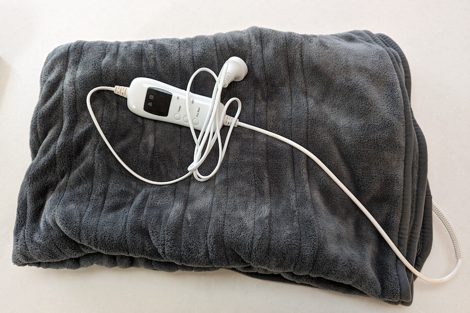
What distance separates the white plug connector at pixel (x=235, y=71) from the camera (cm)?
59.0

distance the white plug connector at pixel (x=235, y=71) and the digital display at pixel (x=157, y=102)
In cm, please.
12.0

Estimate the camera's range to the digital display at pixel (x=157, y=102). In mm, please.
598

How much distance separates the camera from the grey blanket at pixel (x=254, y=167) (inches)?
23.3

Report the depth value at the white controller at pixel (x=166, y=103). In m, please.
0.598

